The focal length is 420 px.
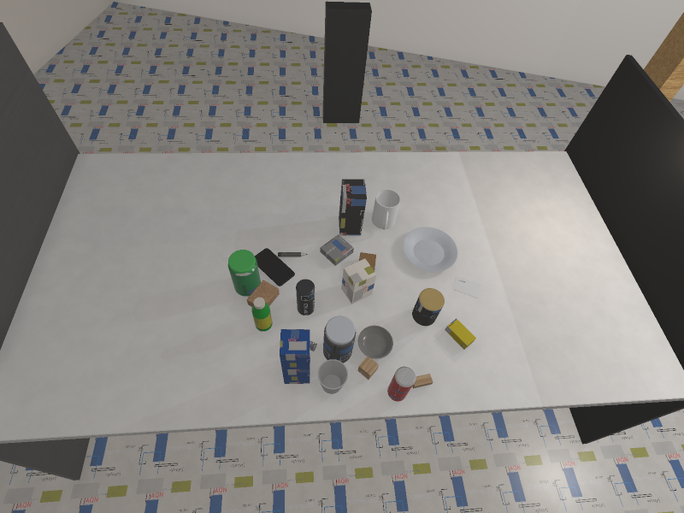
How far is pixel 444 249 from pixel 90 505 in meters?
1.552

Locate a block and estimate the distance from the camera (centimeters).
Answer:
(422, 380), 117.0 centimeters

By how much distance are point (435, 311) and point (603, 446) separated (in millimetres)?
1143

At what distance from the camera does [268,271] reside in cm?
135.2

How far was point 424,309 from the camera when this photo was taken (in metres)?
1.209

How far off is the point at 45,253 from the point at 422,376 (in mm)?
1234

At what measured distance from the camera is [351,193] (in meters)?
1.310

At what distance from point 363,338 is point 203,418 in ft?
1.590

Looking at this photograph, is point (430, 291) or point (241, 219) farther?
point (241, 219)

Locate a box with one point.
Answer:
(351, 207)

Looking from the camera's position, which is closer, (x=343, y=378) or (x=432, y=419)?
(x=343, y=378)

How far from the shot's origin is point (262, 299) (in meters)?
1.150

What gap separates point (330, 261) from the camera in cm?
139.5

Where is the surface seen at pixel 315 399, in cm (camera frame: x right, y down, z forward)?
(-7.1, 38.8, 114.2)

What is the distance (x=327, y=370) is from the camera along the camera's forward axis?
1158 millimetres

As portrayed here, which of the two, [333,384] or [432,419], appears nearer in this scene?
[333,384]

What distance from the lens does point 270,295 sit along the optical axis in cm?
127.4

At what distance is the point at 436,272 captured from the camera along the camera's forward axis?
4.587 feet

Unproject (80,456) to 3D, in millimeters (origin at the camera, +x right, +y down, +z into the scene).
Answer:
(-967, 739, 1563)
